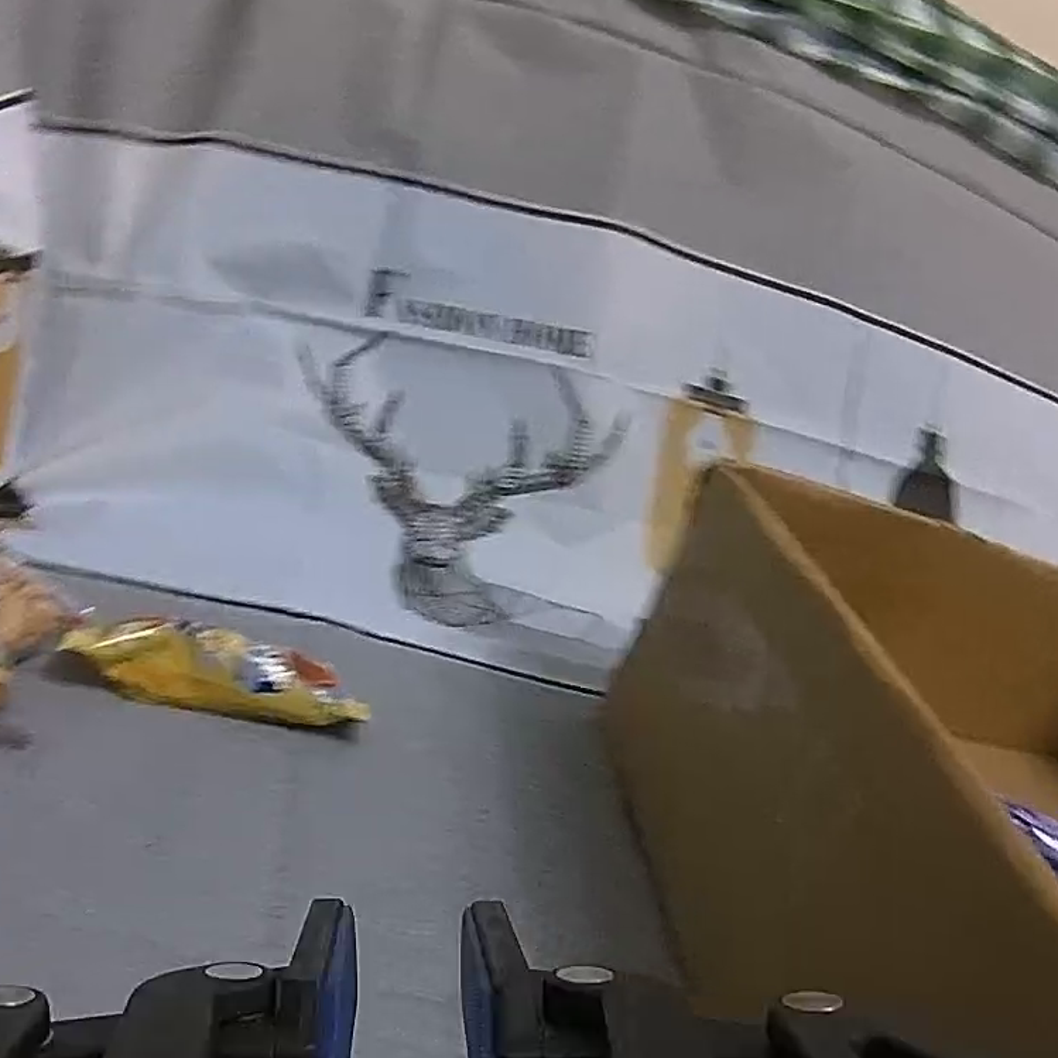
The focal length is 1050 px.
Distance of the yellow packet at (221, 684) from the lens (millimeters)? 385
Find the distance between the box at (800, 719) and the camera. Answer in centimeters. 30.0
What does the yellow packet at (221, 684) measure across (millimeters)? 32
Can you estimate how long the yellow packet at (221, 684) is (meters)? 0.111
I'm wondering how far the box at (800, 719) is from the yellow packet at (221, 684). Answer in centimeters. 20.6
